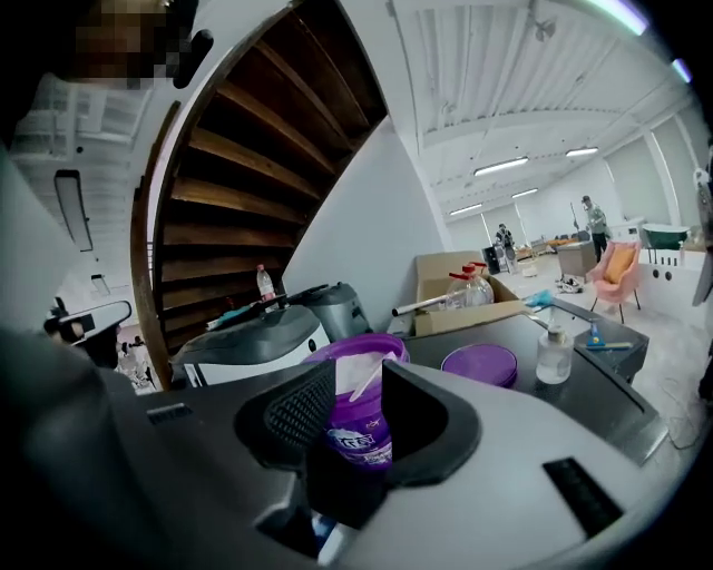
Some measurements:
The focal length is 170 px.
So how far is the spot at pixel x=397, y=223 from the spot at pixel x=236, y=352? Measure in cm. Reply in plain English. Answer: Taking depth into account, the spot at pixel x=397, y=223 and the spot at pixel x=236, y=352 are 141.9 cm apart.
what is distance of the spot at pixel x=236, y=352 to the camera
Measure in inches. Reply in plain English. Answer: From where the picture was taken, the spot at pixel x=236, y=352 is about 15.4 in away.
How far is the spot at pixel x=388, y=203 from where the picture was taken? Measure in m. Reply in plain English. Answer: From the viewpoint of this photo, the spot at pixel x=388, y=203 is 1.401 m away.
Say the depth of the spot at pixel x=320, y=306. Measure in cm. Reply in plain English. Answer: The spot at pixel x=320, y=306 appears at a camera distance of 106.2 cm.
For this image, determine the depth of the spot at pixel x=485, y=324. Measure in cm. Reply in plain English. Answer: The spot at pixel x=485, y=324 is at a depth of 45.3 cm.
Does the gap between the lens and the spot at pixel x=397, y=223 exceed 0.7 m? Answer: Yes
